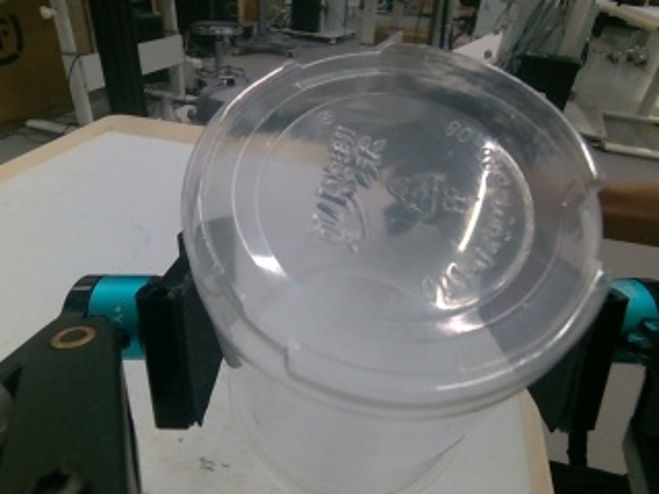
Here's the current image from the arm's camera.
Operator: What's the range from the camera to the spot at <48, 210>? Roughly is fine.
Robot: 41 cm
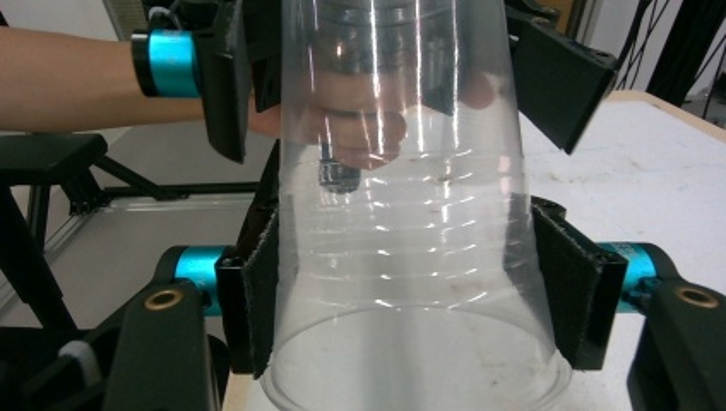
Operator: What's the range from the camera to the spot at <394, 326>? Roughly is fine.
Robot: 8 cm
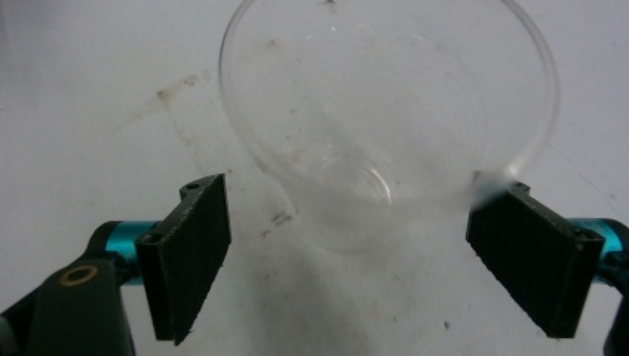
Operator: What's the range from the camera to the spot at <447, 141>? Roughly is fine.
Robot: 17 cm
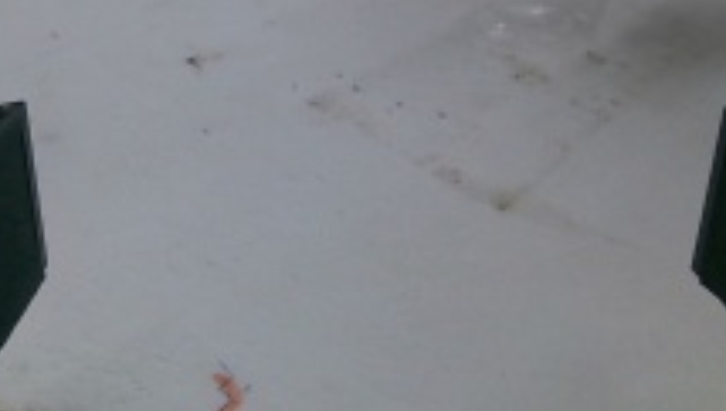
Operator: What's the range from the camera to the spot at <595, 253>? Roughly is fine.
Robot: 19 cm
